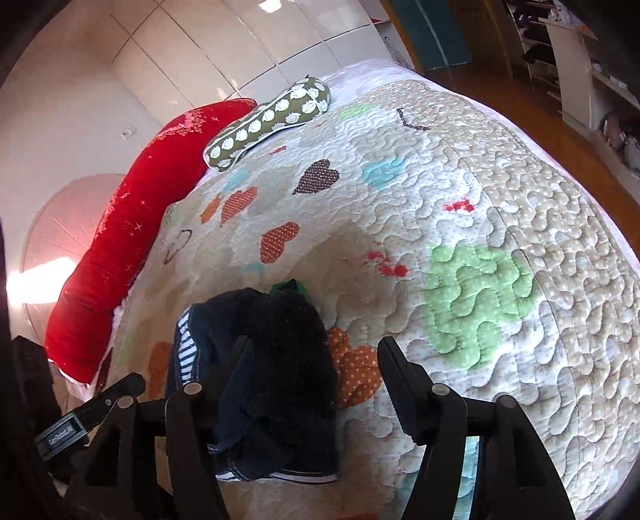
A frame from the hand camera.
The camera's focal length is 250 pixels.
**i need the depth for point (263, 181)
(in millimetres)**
421 mm

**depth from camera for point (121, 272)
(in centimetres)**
55.2 cm

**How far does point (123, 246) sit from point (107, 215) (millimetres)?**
152 mm

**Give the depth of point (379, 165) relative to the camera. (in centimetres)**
25.9 cm

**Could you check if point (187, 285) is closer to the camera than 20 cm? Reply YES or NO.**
NO

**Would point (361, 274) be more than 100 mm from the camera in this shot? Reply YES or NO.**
YES

